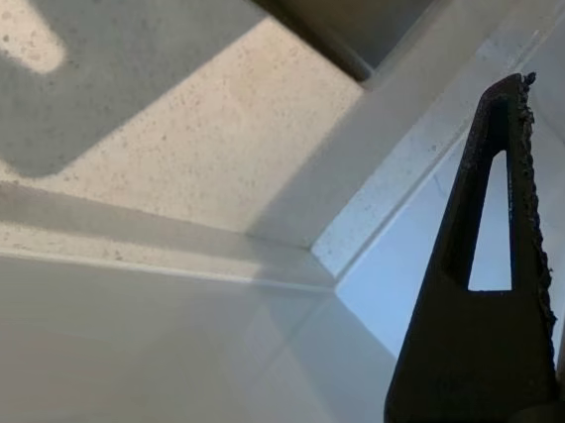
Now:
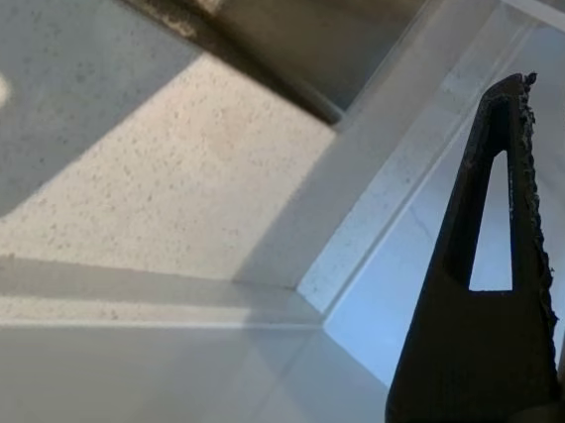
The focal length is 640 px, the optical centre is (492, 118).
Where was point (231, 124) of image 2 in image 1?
[255, 68]
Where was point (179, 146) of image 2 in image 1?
[199, 85]
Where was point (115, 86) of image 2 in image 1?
[134, 12]
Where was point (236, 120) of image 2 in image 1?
[260, 64]
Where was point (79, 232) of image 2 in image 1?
[88, 165]
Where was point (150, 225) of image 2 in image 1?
[163, 166]
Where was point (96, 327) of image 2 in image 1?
[98, 266]
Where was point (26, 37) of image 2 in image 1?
out of view
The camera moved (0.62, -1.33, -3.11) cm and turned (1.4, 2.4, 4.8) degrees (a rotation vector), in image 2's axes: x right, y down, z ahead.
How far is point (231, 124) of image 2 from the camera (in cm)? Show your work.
In image 1: (255, 68)
Lens distortion: small
Corrected for the turn = (255, 68) rotated by (-1.4, -2.4, -4.8) degrees = (222, 104)
Shift in y = 104 - 124 = -20 px
Pixels from centre = 104 - 118 = -14 px
Depth = (focal length * move down - pixels from centre * move ahead) / shift = (640 * (-1.33) - (-14) * (-3.11)) / (-20) = (-851.2 - 43.54) / (-20) = -894.74 / (-20) = 44.7 cm
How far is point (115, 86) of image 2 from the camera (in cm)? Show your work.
In image 1: (134, 12)
Lens distortion: small
Corrected for the turn = (134, 12) rotated by (-1.4, -2.4, -4.8) degrees = (92, 58)
Shift in y = 58 - 86 = -28 px
Pixels from centre = 58 - 118 = -60 px
Depth = (focal length * move down - pixels from centre * move ahead) / shift = (640 * (-1.33) - (-60) * (-3.11)) / (-28) = (-851.2 - 186.6) / (-28) = -1037.8 / (-28) = 37.1 cm
